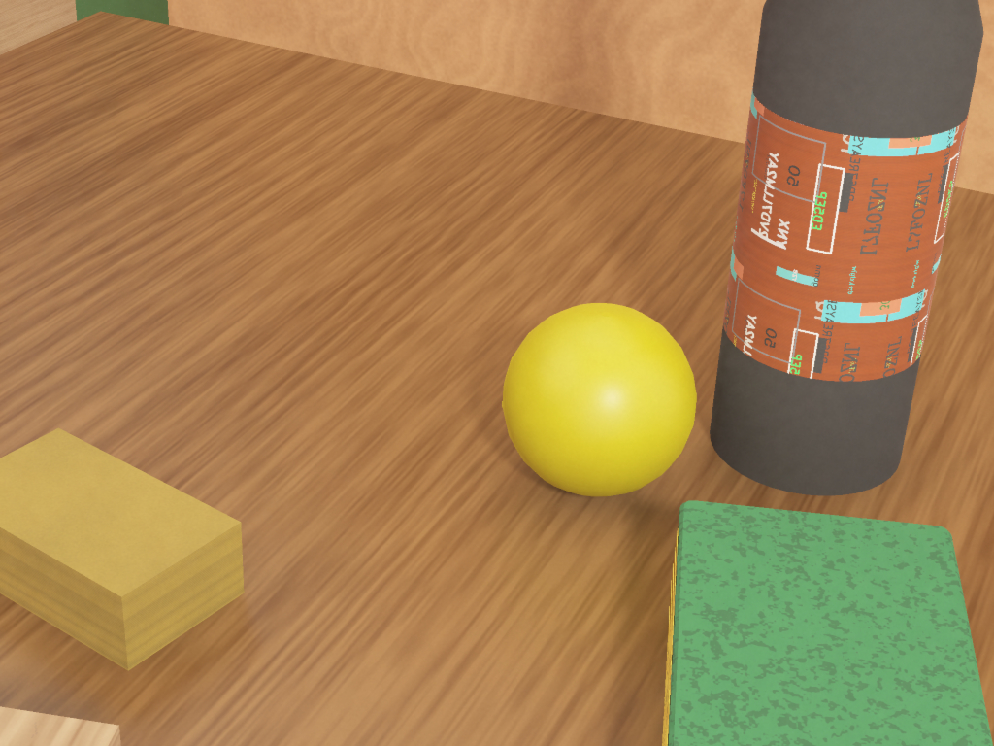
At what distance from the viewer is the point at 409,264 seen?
623mm

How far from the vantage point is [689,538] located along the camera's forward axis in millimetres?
427

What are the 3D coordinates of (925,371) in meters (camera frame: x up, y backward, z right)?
(0.001, -0.569, 0.147)

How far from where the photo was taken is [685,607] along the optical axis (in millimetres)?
402

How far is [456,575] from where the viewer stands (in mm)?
458

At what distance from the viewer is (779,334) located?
479 mm

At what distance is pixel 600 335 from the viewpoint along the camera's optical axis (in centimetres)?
46.6

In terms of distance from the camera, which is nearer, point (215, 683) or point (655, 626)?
point (215, 683)

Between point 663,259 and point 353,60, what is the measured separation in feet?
1.07

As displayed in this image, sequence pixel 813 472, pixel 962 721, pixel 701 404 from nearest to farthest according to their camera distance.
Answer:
pixel 962 721 < pixel 813 472 < pixel 701 404

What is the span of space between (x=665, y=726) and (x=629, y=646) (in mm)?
46

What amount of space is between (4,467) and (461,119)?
351 mm

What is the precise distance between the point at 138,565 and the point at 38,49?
462 millimetres

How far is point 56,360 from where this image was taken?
0.55 metres

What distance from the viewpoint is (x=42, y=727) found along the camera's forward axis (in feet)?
1.10

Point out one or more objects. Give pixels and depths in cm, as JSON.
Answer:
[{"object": "block", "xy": [111, 549], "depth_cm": 42.3}]

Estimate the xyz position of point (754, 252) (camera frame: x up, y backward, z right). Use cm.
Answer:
(3.5, -47.7, 7.4)

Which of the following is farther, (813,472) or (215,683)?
(813,472)
